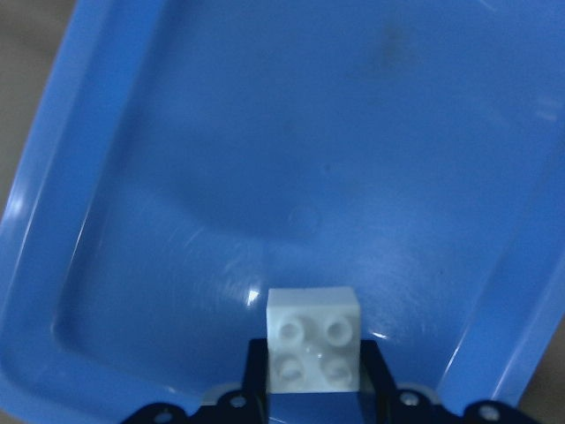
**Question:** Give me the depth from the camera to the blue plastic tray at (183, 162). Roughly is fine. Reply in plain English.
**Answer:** Approximately 212 mm.

